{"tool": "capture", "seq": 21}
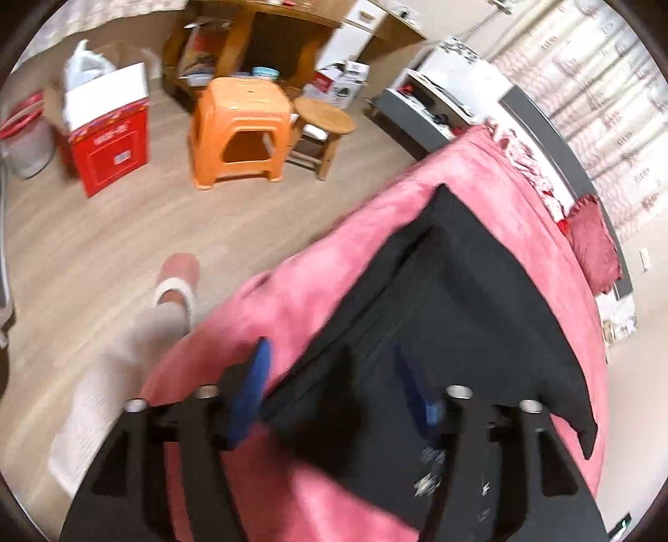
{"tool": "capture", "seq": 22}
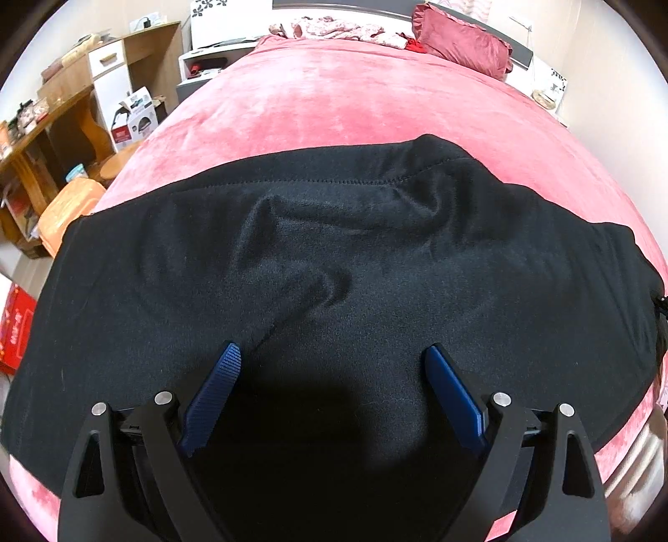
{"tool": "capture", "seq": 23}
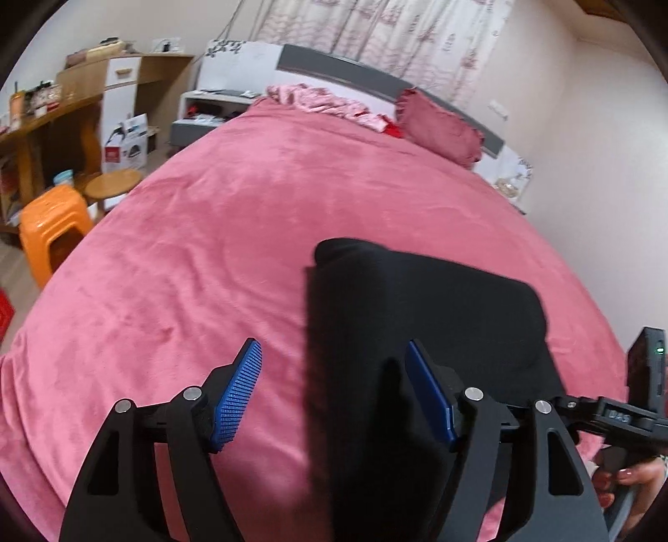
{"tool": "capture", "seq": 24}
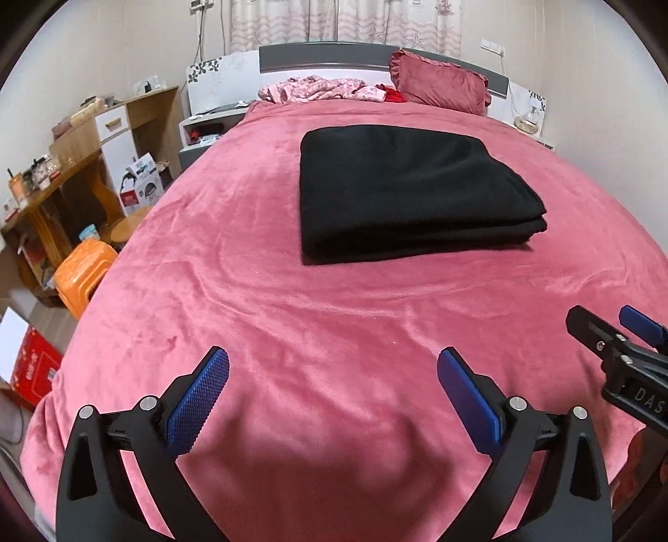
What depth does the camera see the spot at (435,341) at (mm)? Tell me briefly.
The spot at (435,341) sits about 186 mm away.
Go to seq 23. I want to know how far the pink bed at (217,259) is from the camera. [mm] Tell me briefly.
234 mm, roughly.
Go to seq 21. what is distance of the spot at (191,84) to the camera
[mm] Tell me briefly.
Roughly 642 mm from the viewpoint.
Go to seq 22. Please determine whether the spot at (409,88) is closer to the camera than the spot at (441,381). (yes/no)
No
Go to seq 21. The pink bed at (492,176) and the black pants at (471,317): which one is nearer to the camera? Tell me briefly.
It looks like the black pants is nearer.
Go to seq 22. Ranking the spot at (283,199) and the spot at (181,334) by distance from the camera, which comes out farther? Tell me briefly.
The spot at (283,199) is further.
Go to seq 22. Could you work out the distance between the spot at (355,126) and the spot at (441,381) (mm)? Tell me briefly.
Roughly 250 mm.
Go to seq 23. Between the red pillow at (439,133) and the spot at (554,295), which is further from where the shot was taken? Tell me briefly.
The red pillow at (439,133) is farther.
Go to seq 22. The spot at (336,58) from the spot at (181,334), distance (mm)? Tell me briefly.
Straight line: 687 mm.
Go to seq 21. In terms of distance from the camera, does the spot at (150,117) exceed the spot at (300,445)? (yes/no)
Yes
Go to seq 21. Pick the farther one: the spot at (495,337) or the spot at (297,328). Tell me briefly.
Looks like the spot at (495,337).
